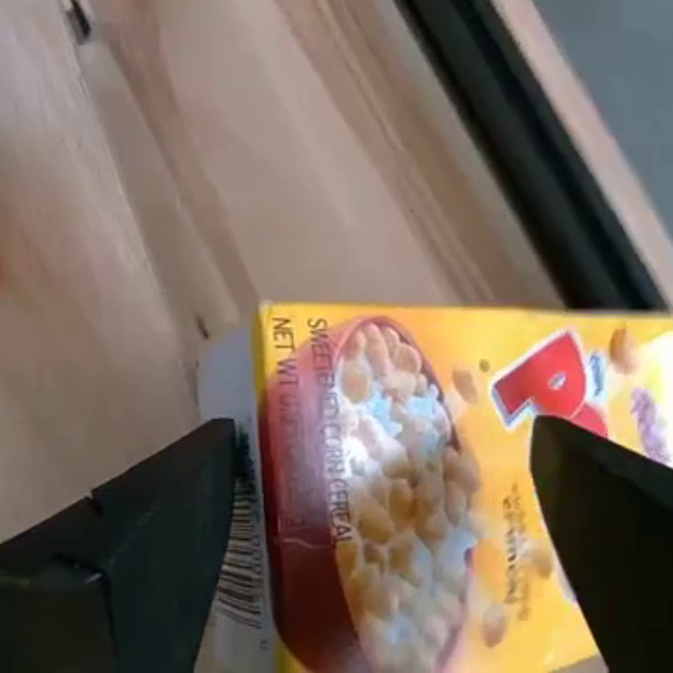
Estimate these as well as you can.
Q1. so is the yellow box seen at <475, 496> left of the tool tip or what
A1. no

